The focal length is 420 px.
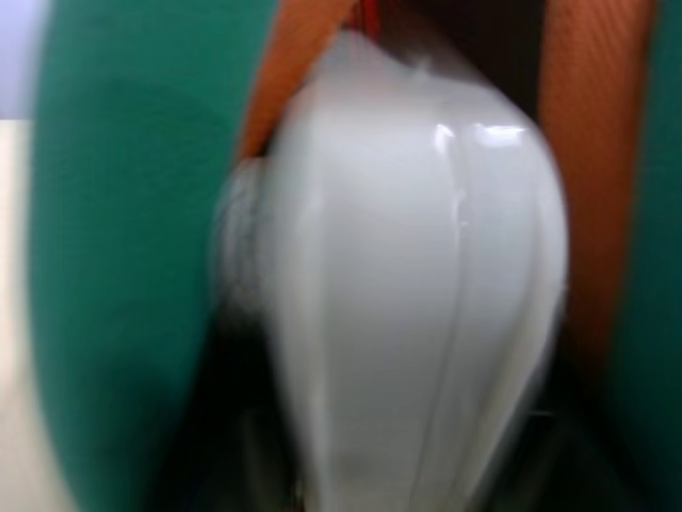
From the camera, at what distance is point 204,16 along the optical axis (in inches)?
2.42

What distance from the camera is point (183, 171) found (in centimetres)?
6.4

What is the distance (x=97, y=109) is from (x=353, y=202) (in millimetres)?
41

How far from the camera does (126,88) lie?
0.061 metres

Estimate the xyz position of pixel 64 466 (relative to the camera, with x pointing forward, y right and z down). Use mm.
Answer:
(67, -45, 34)

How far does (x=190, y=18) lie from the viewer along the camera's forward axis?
0.061 m

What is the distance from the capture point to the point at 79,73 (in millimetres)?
61

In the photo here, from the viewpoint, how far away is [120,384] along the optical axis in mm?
65

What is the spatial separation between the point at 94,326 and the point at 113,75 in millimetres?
38

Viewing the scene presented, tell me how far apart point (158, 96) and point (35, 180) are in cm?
2.2

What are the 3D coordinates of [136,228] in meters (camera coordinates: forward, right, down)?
(0.063, -0.031, -0.004)

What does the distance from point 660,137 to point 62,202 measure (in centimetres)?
8.7

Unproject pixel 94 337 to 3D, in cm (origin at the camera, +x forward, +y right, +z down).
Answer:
(6.5, -3.8, 1.2)

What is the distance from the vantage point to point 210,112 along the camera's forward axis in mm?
65

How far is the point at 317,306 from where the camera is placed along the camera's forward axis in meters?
0.067

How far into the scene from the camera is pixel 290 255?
0.068 metres

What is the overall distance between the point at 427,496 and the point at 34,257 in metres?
0.069
